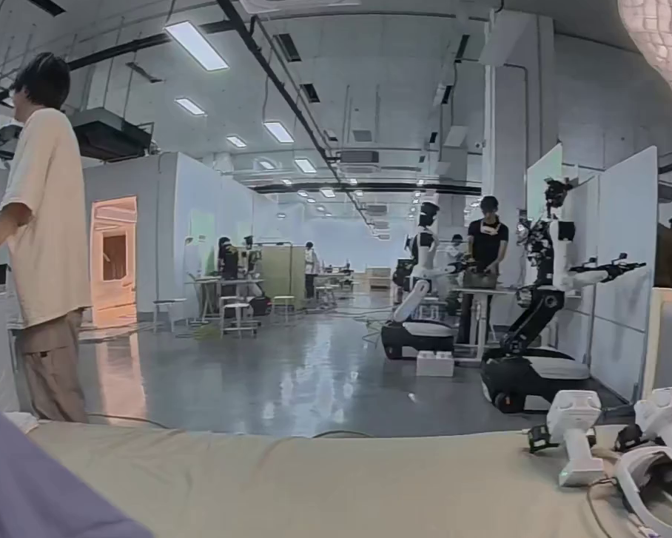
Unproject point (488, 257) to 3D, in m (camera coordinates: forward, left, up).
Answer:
(4.012, -1.494, 0.145)

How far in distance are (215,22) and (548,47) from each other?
467.2cm

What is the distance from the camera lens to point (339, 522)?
0.587m

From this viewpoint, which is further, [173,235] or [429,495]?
[173,235]

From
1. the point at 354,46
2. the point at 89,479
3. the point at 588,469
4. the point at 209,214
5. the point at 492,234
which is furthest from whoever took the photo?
the point at 209,214

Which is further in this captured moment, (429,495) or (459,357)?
(459,357)

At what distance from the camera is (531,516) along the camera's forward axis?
0.549 m

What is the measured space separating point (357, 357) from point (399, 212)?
12.268 ft

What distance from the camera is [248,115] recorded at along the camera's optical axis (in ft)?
24.756

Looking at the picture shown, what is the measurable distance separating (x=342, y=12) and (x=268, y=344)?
5.031 meters

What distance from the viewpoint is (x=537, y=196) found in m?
3.985

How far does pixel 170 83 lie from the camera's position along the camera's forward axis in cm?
671.7

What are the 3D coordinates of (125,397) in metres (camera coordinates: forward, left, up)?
(3.104, 1.761, -0.945)

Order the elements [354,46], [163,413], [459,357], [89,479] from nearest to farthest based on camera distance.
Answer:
1. [89,479]
2. [163,413]
3. [459,357]
4. [354,46]

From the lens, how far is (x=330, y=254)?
24.449ft

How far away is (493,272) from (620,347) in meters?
1.650

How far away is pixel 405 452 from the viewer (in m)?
0.858

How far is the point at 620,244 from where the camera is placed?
2.572 meters

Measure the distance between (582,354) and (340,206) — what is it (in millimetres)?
5083

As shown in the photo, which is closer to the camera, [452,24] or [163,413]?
[163,413]

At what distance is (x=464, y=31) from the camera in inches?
217.58

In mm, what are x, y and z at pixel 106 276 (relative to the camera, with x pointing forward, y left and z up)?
(7308, 4301, 57)

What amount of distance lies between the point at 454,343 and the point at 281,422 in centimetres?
213.0
